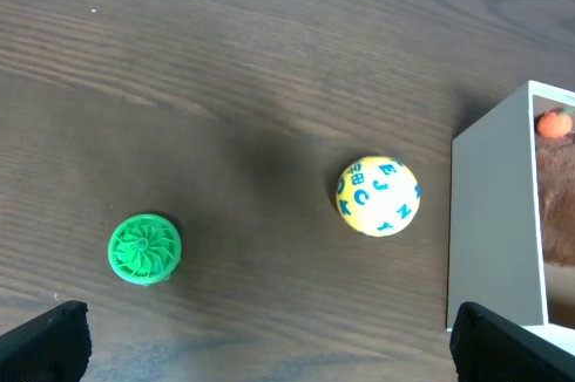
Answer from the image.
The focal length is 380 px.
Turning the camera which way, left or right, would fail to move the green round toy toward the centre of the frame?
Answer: Right.
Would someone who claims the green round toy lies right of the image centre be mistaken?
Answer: Yes.
